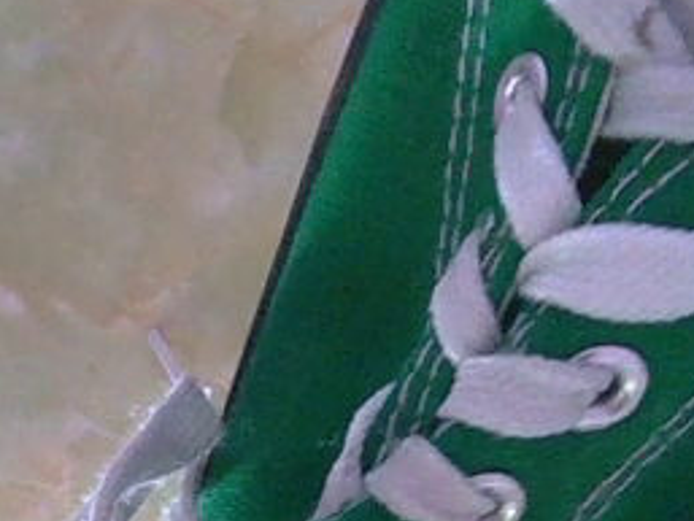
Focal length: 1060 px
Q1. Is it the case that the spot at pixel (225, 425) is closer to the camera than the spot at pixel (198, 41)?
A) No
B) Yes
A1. B) Yes

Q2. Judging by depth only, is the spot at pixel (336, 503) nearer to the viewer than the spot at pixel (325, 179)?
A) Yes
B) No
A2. A) Yes

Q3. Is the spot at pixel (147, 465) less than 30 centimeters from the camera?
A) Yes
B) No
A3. A) Yes

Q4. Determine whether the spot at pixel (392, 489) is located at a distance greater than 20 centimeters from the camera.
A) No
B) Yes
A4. A) No

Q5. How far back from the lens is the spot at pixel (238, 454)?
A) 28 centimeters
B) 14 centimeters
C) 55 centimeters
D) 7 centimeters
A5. B) 14 centimeters

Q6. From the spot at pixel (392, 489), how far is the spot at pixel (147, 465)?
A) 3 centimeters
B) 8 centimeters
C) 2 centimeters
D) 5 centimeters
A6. D) 5 centimeters

